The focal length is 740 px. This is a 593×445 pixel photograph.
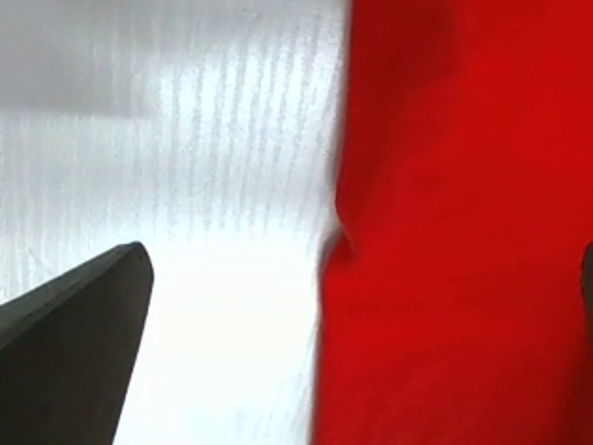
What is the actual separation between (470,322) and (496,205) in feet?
0.148

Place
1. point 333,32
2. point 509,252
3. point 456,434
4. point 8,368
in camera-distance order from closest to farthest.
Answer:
point 8,368 → point 333,32 → point 509,252 → point 456,434

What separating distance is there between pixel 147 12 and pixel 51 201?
5.6cm

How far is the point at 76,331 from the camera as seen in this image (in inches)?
4.67

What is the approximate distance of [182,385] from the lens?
0.235m

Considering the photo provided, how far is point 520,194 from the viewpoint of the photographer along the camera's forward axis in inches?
8.18

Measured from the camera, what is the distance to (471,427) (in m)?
0.265

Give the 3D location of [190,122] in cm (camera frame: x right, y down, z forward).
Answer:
(-2.7, -2.4, 18.4)

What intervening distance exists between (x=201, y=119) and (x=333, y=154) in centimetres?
3.6

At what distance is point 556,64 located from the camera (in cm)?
18.6

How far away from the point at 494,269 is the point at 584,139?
0.158 ft

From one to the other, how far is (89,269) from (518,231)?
13.2 cm

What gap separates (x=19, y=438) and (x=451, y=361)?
168mm

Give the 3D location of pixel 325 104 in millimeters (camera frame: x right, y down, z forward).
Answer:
(7, -30, 186)

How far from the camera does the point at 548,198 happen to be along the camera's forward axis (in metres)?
0.210

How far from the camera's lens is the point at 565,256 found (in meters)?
0.224

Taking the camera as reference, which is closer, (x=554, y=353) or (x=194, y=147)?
(x=194, y=147)

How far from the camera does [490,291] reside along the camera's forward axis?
22.8 centimetres

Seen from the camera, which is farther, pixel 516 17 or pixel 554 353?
pixel 554 353

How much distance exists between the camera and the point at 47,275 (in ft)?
0.670

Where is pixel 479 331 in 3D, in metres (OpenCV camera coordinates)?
(0.059, 0.036, 0.238)

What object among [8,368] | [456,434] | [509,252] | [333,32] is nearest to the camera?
[8,368]

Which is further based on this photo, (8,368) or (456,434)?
(456,434)
